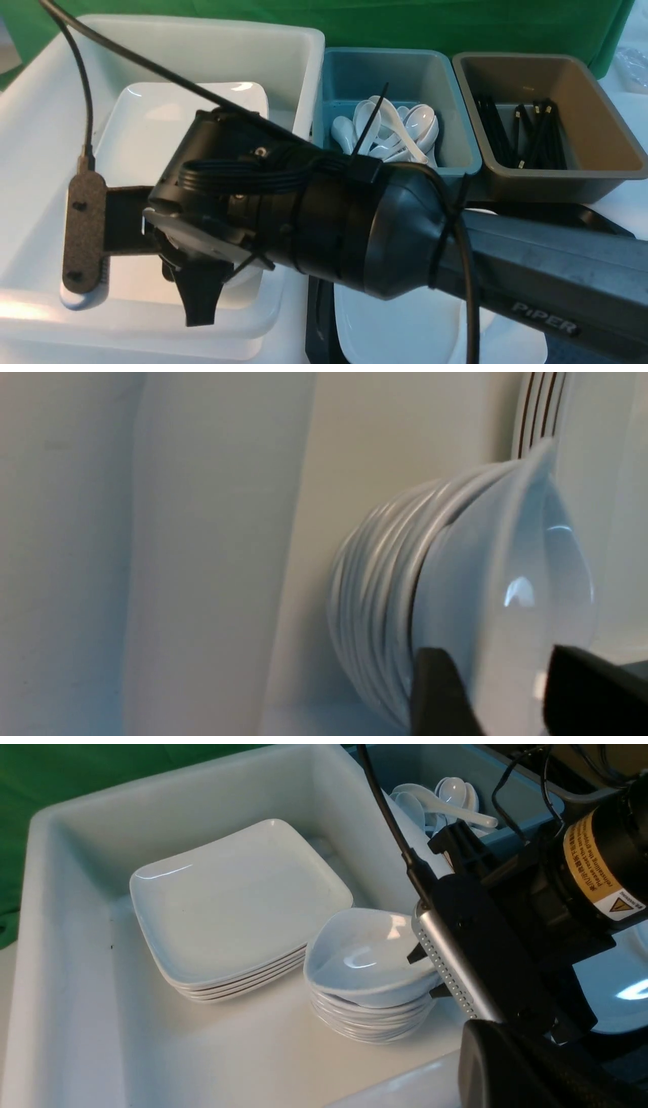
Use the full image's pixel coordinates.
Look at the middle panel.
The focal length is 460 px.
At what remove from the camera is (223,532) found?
0.755 feet

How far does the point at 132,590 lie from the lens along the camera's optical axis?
0.213m

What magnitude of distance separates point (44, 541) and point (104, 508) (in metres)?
0.027

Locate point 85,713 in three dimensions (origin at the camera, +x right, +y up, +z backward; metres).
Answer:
(-0.113, -0.069, -0.209)

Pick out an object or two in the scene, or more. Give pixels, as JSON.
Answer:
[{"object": "small white dish", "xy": [456, 584]}]

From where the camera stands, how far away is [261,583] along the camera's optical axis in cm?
24.3

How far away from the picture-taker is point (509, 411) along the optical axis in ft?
1.020

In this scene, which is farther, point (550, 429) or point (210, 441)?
point (550, 429)

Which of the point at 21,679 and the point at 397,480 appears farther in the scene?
the point at 397,480

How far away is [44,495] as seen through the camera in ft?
0.637

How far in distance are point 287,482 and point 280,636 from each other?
83 millimetres

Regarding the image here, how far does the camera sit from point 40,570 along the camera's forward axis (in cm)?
19.6

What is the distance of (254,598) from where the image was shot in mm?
242

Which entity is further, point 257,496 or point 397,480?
point 397,480

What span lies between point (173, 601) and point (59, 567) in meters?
0.050

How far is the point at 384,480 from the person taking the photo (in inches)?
10.70

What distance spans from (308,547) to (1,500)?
13.9 cm

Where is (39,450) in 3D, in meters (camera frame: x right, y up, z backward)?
(-0.122, 0.046, -0.192)
